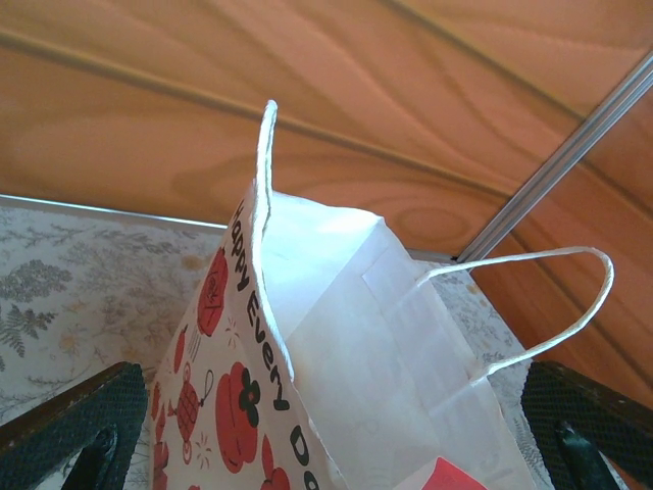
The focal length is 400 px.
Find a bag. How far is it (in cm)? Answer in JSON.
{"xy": [318, 368], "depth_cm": 35.3}
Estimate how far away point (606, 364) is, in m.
0.73
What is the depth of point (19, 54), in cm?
40.9
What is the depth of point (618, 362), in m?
0.71
